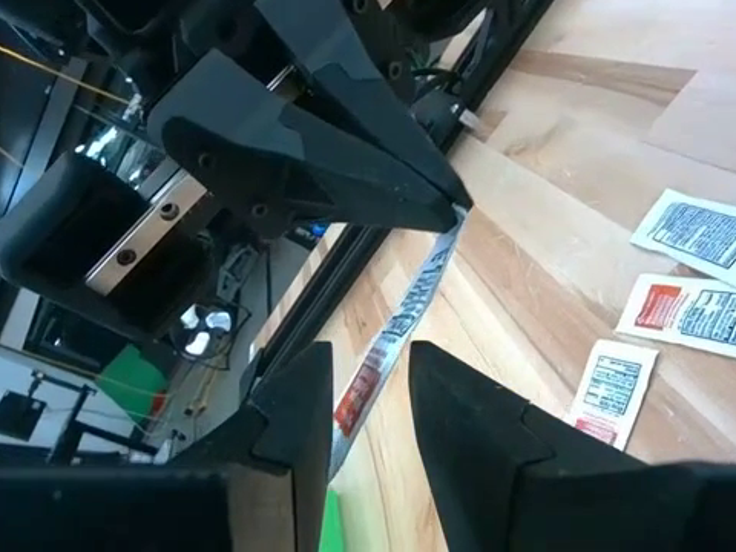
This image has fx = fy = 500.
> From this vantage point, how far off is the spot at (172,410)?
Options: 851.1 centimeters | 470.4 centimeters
470.4 centimeters
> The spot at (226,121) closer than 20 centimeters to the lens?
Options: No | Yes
Yes
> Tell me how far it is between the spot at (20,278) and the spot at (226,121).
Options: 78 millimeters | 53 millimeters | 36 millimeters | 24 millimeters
78 millimeters
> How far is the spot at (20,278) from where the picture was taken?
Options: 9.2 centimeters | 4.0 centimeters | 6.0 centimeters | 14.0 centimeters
14.0 centimeters
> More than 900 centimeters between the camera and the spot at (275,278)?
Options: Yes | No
No
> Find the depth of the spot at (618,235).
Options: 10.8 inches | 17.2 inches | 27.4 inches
10.8 inches
